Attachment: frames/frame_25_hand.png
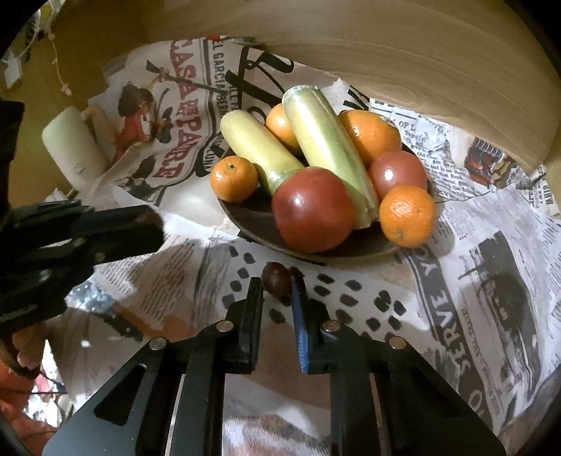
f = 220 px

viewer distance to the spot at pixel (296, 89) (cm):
13
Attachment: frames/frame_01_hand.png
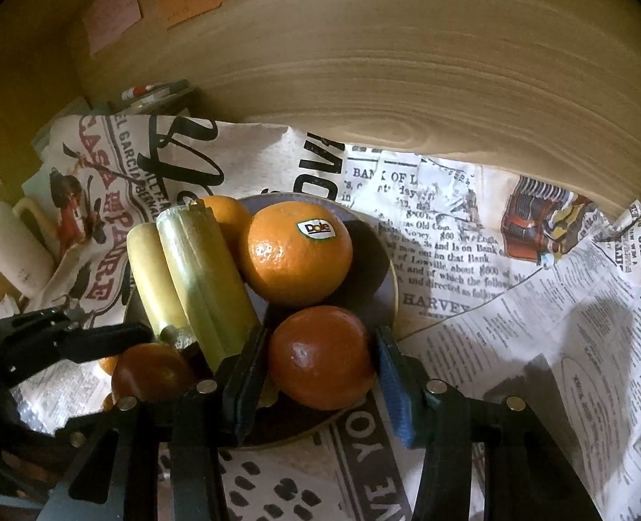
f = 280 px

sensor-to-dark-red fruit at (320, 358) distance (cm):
9
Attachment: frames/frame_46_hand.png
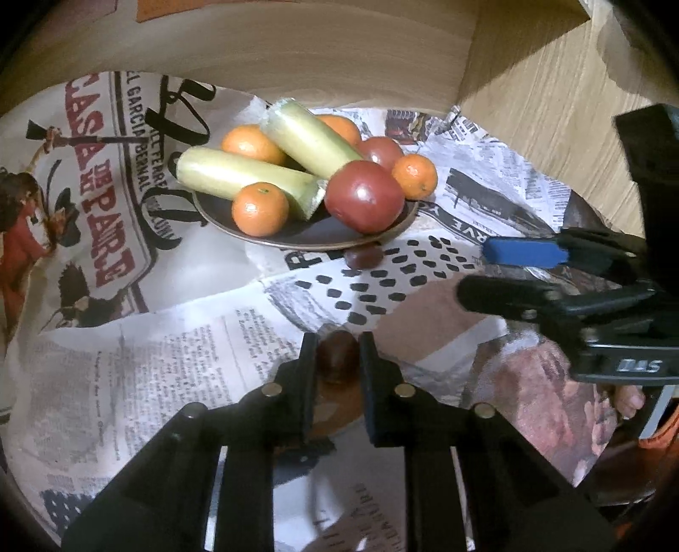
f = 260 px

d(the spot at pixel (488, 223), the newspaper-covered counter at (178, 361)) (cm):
29
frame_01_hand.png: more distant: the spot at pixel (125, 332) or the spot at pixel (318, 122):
spot at pixel (318, 122)
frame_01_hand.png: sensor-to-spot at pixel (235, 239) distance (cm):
17
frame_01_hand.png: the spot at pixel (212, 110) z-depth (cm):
27
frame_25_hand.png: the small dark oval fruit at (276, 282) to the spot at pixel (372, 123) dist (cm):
14
